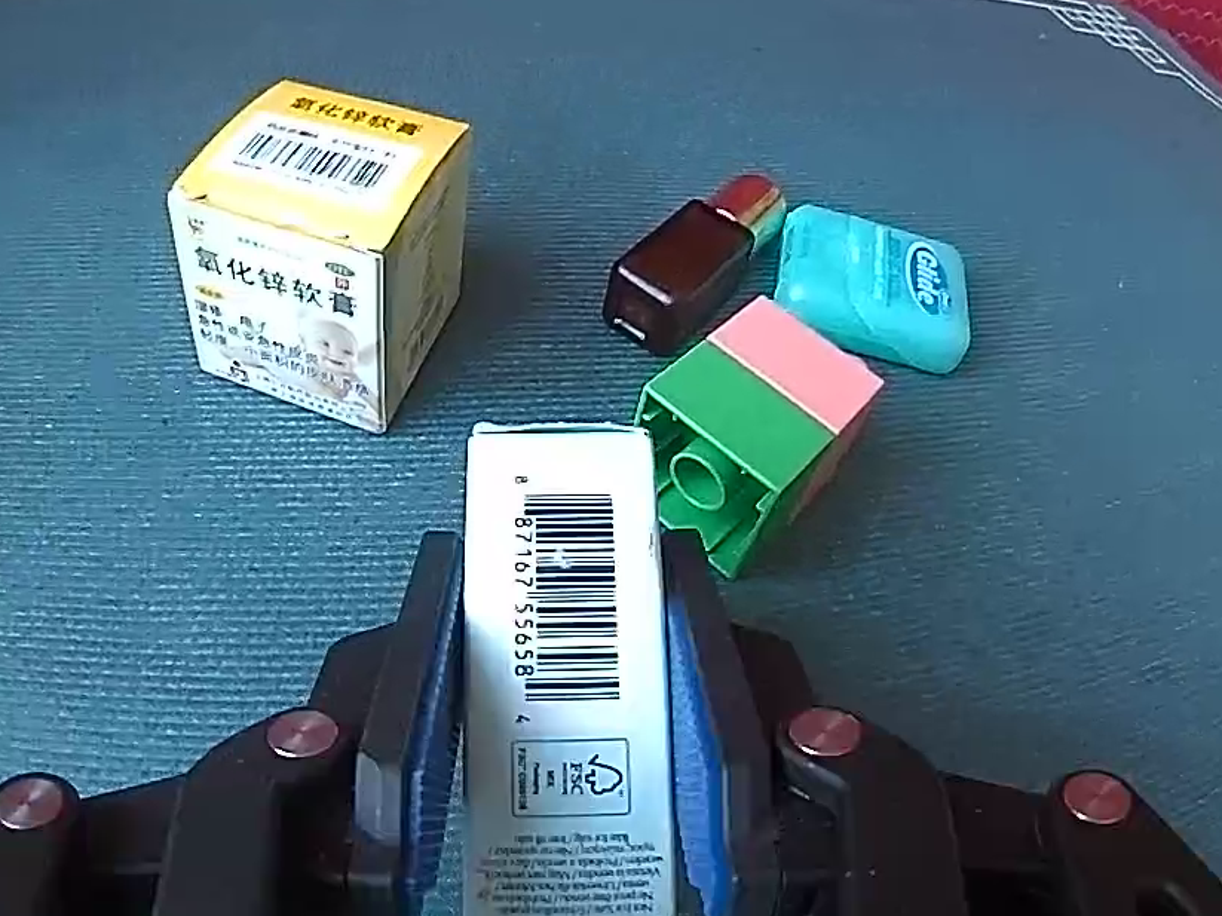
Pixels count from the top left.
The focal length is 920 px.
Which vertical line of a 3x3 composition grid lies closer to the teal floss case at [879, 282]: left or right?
Right.
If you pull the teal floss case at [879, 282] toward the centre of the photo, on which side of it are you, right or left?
Left.
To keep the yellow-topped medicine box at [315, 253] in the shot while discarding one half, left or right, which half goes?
Right.
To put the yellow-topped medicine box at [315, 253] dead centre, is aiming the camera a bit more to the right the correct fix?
No.
